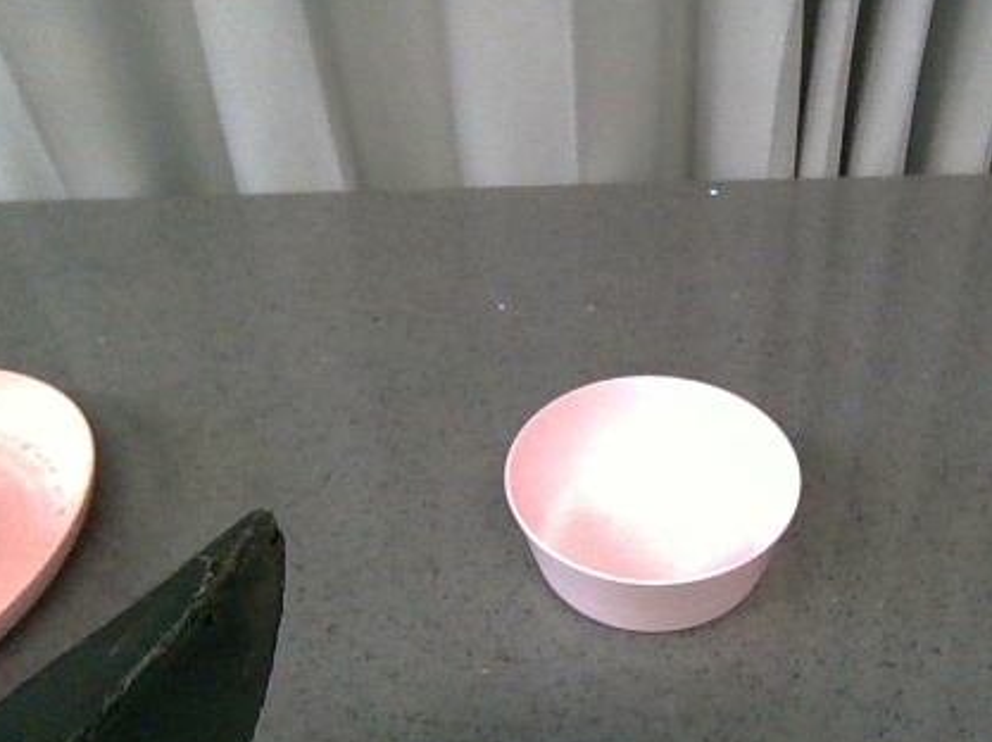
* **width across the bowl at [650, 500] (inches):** 4.6
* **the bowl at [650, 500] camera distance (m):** 0.430
